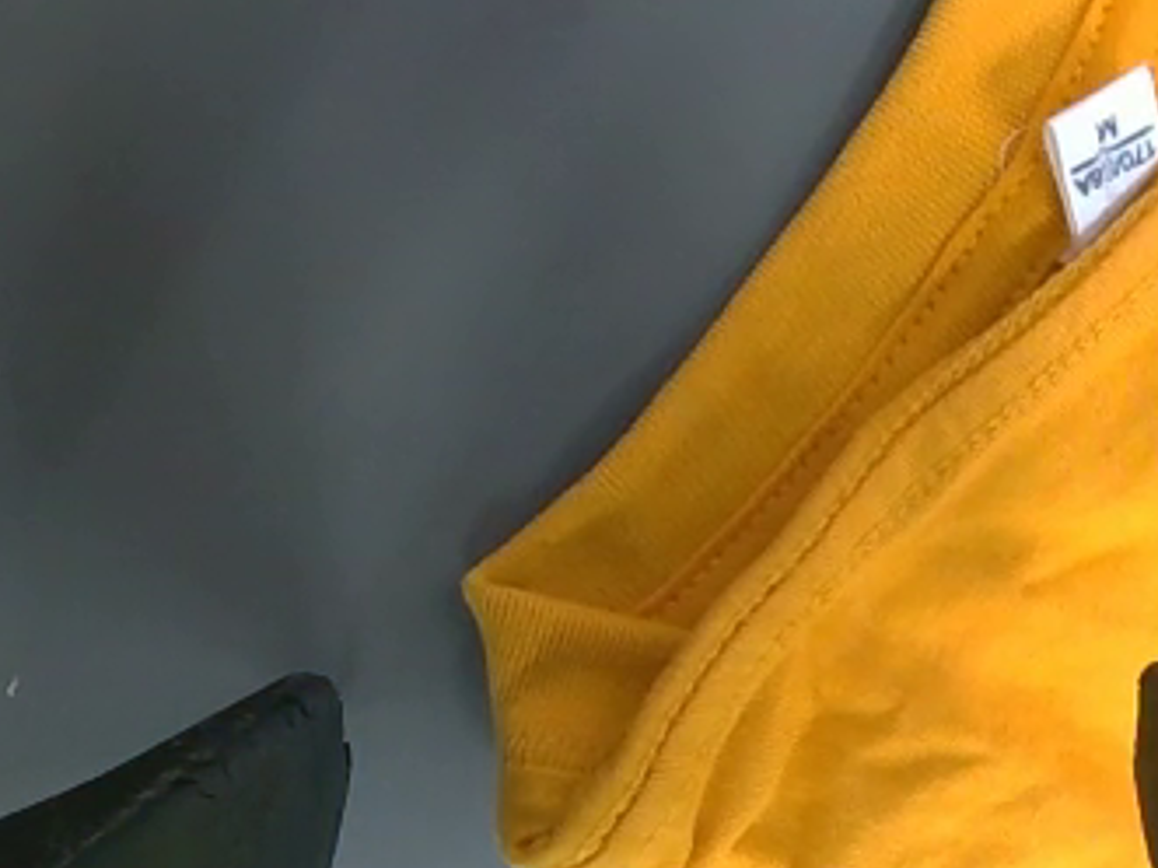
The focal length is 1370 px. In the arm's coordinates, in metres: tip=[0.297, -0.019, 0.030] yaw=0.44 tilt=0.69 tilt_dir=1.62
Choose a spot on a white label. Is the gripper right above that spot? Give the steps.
White label: pixel (1103, 155)
Going straight down, the gripper lands at: (724, 696)
Error right in the picture ≈ 0.048 m
Error up in the picture ≈ 0.058 m
Picture right, in the arm's axes = (cos(yaw), sin(yaw)) = (cos(0.44), sin(0.44)) = (0.905, 0.426)
Picture up, in the arm's axes = (-sin(yaw), cos(yaw)) = (-0.426, 0.905)
Move = error right · picture right + error up · picture up = 0.048 · (0.905, 0.426) + 0.058 · (-0.426, 0.905) = (0.019, 0.073) m
Goal = tip + move = (0.297, -0.019) + (0.019, 0.073) = (0.316, 0.054) m
Distance to move = √(0.019² + 0.073²) = 0.075 m
Lined up (within 0.02 m)? 0.075 ≥ 0.02, so no
